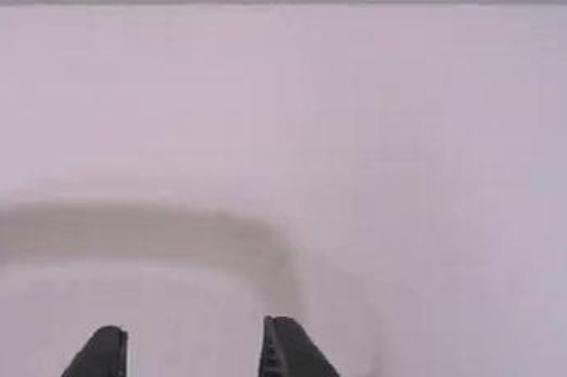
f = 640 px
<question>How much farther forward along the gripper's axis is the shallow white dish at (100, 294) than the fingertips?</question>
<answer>around 7.5 in</answer>
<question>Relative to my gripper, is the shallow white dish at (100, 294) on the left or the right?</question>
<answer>left</answer>
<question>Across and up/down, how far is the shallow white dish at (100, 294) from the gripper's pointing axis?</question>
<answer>left 2.0 in, then down 6.0 in</answer>
